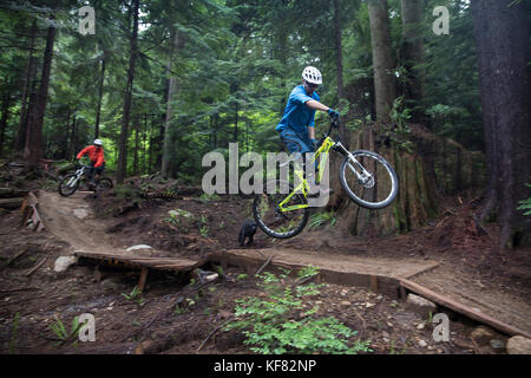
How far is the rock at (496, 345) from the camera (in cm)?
294.3
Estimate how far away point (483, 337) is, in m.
3.080
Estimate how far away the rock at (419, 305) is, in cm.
350.2
